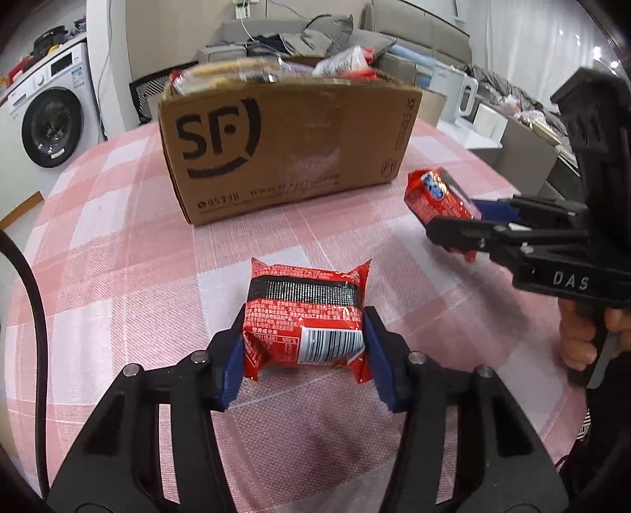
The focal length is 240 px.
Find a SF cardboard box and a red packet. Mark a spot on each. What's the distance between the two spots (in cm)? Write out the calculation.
SF cardboard box: pixel (244, 146), depth ≈ 18.2 cm
Red packet: pixel (303, 316), depth ≈ 10.1 cm
Offset across the image ≈ 12.1 cm
Depth offset = 18.2 − 10.1 = 8.1 cm
Distance = √(offset across the image² + depth offset²) = √(12.1² + 8.1²) = 14.6 cm
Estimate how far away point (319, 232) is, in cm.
23.8
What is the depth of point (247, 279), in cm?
19.9
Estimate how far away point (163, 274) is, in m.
0.194
